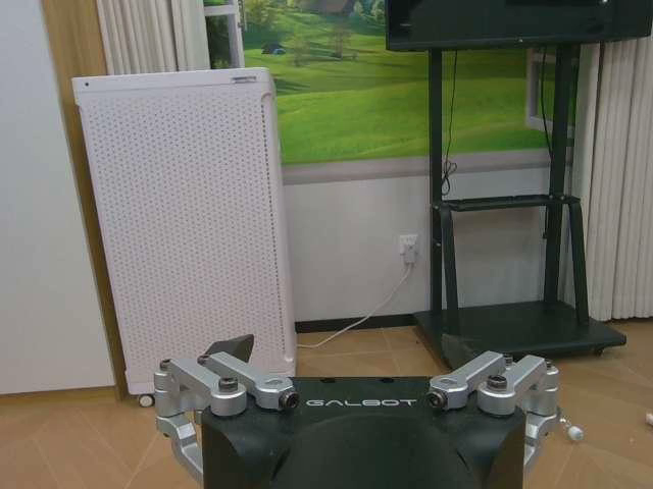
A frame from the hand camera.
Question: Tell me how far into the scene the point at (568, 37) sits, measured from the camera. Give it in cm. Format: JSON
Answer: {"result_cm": 142.2}

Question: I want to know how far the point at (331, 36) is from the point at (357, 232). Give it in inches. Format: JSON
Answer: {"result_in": 32.1}

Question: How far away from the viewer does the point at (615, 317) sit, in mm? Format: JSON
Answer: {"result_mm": 1775}

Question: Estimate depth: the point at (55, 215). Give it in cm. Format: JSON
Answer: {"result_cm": 123.7}

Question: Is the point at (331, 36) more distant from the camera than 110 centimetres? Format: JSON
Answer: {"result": true}

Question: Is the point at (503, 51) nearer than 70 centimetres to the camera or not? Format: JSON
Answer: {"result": false}

